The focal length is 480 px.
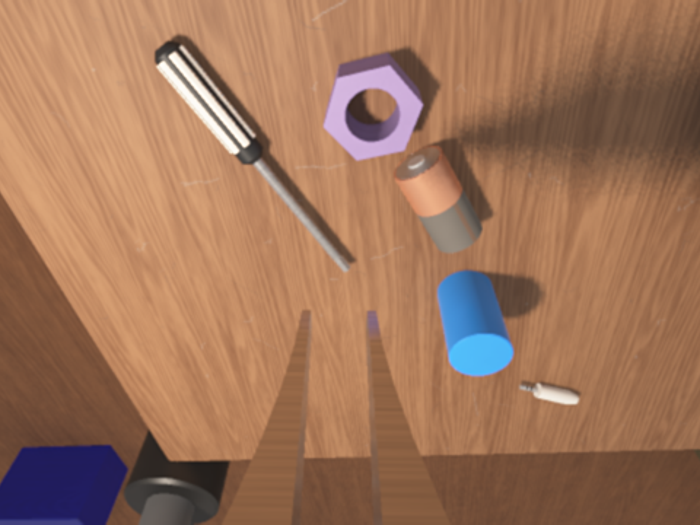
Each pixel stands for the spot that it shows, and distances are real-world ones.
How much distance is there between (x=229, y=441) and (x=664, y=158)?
1.224ft

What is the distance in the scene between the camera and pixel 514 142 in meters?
0.24

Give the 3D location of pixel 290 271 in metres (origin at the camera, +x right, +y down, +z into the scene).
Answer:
(-0.037, 0.006, 0.291)

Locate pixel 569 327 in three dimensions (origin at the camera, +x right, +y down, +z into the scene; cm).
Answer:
(14.3, 4.2, 31.6)

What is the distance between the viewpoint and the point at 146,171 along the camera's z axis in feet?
0.82

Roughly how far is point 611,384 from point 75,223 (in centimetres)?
37.4

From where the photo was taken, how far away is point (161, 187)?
25.6 centimetres

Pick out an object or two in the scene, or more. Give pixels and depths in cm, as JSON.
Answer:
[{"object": "cylinder", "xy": [473, 324], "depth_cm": 25.3}, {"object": "plug", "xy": [551, 394], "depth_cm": 34.5}, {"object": "screwdriver", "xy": [229, 129], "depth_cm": 22.1}, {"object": "battery", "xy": [438, 199], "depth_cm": 22.8}, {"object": "nut", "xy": [379, 133], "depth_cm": 22.3}]

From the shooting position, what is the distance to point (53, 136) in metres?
0.24

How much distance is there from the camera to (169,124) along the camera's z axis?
0.23m

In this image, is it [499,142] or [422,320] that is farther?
[422,320]

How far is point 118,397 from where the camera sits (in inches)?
61.67

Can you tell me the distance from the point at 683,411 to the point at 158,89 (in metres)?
0.42

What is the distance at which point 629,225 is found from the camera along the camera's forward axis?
0.27 metres

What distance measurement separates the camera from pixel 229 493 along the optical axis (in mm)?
1957

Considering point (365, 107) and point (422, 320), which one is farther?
point (422, 320)

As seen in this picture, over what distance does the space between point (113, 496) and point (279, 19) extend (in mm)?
2005
